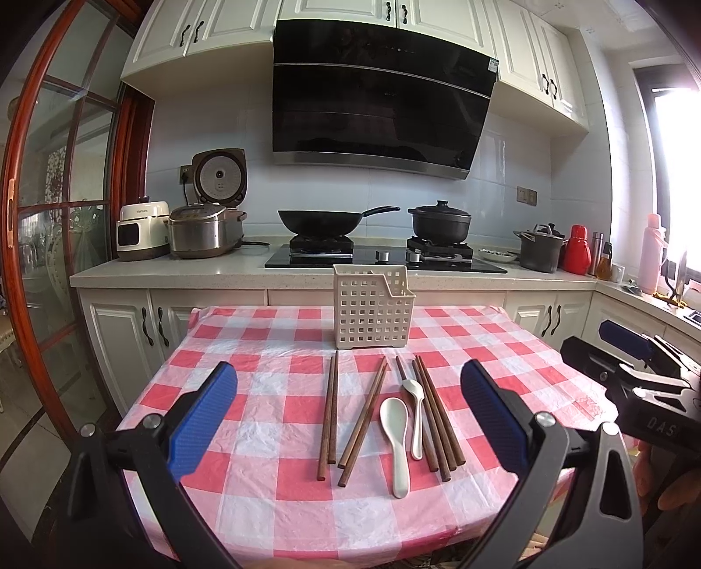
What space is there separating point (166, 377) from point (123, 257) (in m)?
0.77

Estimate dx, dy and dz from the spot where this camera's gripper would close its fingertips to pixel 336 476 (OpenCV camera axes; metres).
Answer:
(-0.014, 0.162, 0.102)

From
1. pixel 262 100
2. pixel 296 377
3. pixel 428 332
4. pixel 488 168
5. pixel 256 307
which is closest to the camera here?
pixel 296 377

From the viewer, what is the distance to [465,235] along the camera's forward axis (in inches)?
37.12

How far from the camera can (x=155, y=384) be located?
1.091 ft

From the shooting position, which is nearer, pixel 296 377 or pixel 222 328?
pixel 296 377

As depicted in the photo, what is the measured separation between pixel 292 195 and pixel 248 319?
0.75 meters

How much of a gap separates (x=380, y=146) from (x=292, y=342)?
90.3 cm

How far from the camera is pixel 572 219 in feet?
3.82

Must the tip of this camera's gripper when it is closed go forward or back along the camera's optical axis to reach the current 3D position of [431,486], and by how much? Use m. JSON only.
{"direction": "forward", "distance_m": 0.086}

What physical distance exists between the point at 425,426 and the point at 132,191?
152.6 centimetres

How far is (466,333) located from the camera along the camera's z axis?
581mm

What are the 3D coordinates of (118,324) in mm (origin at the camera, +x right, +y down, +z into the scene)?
(-776, 122, 655)

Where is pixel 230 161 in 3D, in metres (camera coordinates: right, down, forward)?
(-0.498, -0.532, 0.968)

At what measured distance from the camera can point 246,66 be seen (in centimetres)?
79.9

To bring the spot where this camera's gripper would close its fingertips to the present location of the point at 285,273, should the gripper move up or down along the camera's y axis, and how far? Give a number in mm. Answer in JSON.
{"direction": "up", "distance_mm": 73}

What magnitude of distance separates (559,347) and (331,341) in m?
1.05

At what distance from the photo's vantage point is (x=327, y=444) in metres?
0.27

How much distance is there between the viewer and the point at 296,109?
87.8 centimetres

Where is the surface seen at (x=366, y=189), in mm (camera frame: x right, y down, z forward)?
(81, -458, 1202)

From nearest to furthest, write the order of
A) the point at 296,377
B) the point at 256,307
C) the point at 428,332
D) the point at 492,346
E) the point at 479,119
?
the point at 296,377 → the point at 492,346 → the point at 428,332 → the point at 256,307 → the point at 479,119

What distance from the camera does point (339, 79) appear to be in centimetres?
79.9

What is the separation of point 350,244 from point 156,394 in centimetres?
72.3

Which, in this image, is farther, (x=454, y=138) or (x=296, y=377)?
(x=454, y=138)

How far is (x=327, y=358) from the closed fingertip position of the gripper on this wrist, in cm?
35.3

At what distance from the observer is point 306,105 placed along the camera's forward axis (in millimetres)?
868

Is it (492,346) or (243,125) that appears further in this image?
(243,125)
